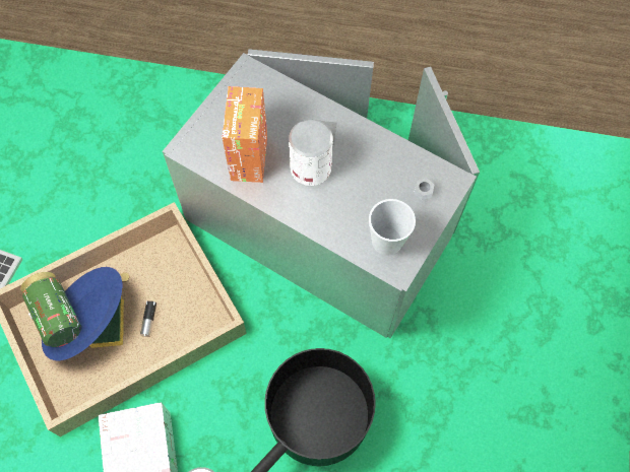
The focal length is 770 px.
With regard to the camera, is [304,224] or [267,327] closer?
[304,224]

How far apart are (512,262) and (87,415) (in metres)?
0.91

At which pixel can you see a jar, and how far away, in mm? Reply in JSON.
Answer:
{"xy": [50, 310], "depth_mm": 1437}

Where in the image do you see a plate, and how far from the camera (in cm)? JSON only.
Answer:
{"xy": [89, 309], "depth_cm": 151.3}

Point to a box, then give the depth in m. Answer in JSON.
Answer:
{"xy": [138, 461], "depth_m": 1.362}

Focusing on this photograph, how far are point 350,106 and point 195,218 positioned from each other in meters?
0.40

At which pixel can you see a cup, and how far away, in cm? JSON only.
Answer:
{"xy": [390, 225], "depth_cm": 133.7}

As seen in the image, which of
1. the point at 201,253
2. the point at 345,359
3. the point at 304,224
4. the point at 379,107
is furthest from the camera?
the point at 379,107

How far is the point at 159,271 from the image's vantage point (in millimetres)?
1608

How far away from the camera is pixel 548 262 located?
162.4 centimetres

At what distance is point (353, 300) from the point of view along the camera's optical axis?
1.48m

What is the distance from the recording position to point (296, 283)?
62.74 inches

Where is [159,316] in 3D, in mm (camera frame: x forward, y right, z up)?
(1568, -316, -163)

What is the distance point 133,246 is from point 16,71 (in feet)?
1.79

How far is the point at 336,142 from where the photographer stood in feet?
4.66

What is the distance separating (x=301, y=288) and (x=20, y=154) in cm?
69.9

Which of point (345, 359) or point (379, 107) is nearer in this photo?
point (345, 359)

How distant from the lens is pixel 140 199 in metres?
1.68

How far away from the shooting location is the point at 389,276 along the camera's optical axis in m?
1.31

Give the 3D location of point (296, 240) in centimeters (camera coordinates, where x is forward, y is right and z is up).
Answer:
(138.3, -3.4, -0.7)

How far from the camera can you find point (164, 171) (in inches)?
67.25
